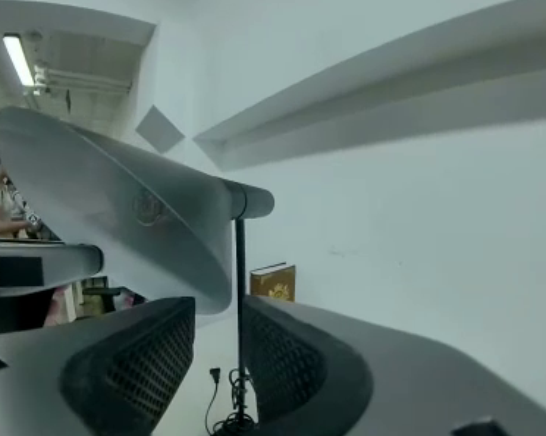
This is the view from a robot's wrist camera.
Input: Please tell me the depth of the point at x=294, y=191 as seen from the camera. Measure in cm.
Output: 72.4cm
Input: Along the viewing direction, how far away is the point at x=380, y=134 (cm)?
Output: 51.6cm
Input: How far back from the lens is the point at x=150, y=18 (cm)?
Output: 73.9cm
Input: Depth to the point at x=176, y=88, please. Measure in cm.
Output: 81.6cm
Input: Looking at this photo, what's the depth of the point at x=28, y=87 (cm)?
Output: 157.2cm
Input: Say the depth of the point at x=263, y=81. Measure in cm.
Output: 55.4cm
Input: Give the depth of the point at x=394, y=263 relative to the camera. Measure in cm.
Output: 53.0cm
